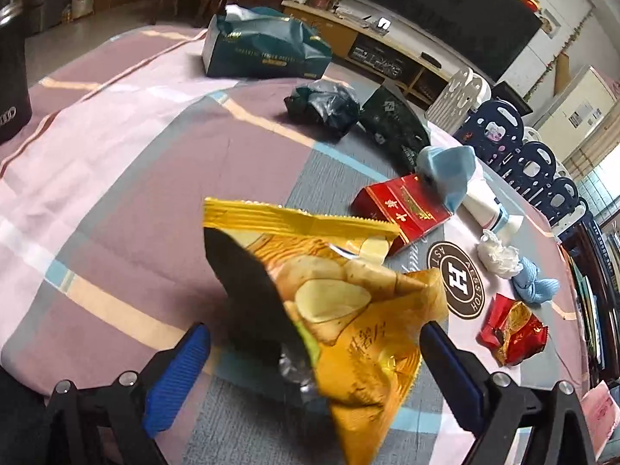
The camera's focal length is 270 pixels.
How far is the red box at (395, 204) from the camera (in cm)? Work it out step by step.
Physical span ≈ 5.6 cm
Endpoints: (377, 183), (422, 236)
Apparent span = √((422 − 377)² + (236 − 183)²) = 70 px
Depth = focal length × physical span / apparent span = 270 × 5.6 / 70 = 21.6 cm
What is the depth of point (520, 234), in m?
0.351
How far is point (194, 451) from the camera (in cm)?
8.9
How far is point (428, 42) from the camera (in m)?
1.678
